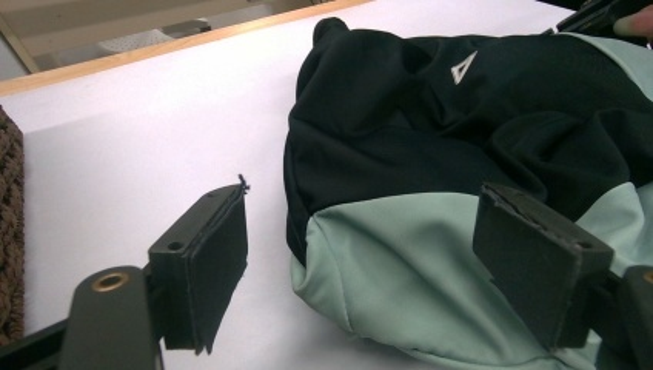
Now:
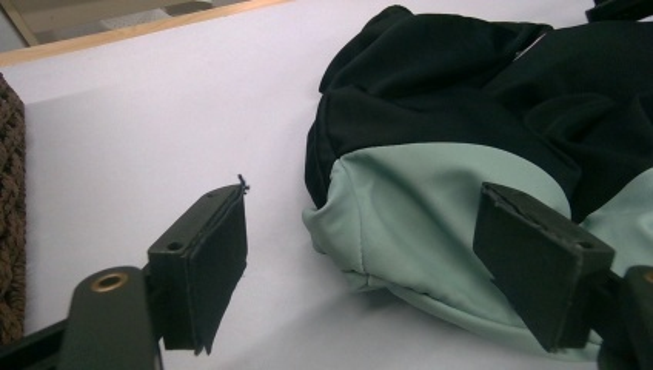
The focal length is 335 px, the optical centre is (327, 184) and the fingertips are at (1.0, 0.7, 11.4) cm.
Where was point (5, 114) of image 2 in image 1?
[4, 146]
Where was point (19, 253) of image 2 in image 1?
[17, 283]
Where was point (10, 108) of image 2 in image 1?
[9, 139]
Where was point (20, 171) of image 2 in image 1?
[19, 201]
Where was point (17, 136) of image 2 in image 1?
[16, 166]
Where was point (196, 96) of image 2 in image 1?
[189, 121]
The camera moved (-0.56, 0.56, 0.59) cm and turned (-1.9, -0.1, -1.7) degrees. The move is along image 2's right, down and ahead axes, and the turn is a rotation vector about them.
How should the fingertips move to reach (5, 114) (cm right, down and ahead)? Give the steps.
Match in image 1: (4, 146)
Lens distortion: small
With the camera's turn undone = (4, 146) rotated by (1.9, 0.1, 1.7) degrees = (5, 125)
Shift in y = 125 − 114 = 11 px
Pixels from centre = 125 − 184 = -59 px
Depth = (focal length × move down − pixels from centre × move ahead) ÷ shift = (335 × 0.56 − (-59) × 0.59) ÷ 11 = (187.6 − (-34.81)) ÷ 11 = 222.41 ÷ 11 = 20.2 cm
Right of the camera ≈ -19.6 cm
Down from the camera ≈ -4.3 cm
From the fingertips = (right, down, depth) − fingertips = (-19.6, -4.3, 20.2) − (1.0, 0.7, 11.4) = (-20.6, -5.0, 8.8) cm
Between the fingers? no
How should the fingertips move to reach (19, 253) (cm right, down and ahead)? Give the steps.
Match in image 1: (17, 283)
Lens distortion: small
With the camera's turn undone = (17, 283) rotated by (1.9, 0.1, 1.7) degrees = (18, 262)
Shift in y = 262 − 253 = 9 px, too small to triangulate
Depth by eye ≈ 15.6 cm
Right of the camera ≈ -14.5 cm
Down from the camera ≈ 3.2 cm
From the fingertips = (right, down, depth) − fingertips = (-14.5, 3.2, 15.6) − (1.0, 0.7, 11.4) = (-15.5, 2.5, 4.2) cm
Between the fingers? no
